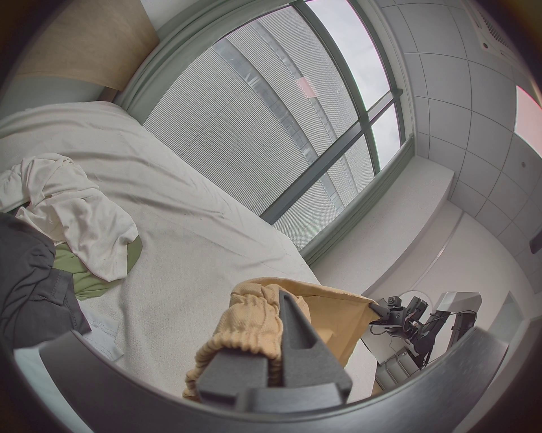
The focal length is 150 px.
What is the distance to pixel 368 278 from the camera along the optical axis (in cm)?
155.4

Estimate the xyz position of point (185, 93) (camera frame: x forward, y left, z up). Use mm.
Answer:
(711, 579, 836)

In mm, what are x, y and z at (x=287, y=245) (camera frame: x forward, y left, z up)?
(1343, -160, -263)

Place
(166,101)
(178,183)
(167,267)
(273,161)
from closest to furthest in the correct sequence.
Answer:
(167,267), (178,183), (166,101), (273,161)

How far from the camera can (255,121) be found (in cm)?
101.7

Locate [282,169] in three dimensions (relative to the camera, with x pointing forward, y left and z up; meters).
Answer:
(1.346, -0.110, 0.452)

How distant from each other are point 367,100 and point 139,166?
2161 millimetres

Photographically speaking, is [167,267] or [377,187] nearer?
[167,267]

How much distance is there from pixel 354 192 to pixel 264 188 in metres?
1.271

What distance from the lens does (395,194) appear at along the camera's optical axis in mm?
1755

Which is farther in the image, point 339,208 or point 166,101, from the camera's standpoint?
point 339,208

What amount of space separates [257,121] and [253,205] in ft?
2.456

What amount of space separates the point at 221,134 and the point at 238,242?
2.755 ft

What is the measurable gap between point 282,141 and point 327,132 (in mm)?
525

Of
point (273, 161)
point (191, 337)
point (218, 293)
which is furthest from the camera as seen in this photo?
point (273, 161)

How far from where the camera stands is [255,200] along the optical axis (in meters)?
1.406

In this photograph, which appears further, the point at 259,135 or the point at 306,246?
the point at 306,246

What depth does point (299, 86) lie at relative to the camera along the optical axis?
96.6 centimetres

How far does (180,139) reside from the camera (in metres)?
0.859

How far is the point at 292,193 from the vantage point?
4.724 ft

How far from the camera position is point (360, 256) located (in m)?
1.735

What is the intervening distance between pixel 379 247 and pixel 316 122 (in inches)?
66.79

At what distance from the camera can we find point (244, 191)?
1.300m
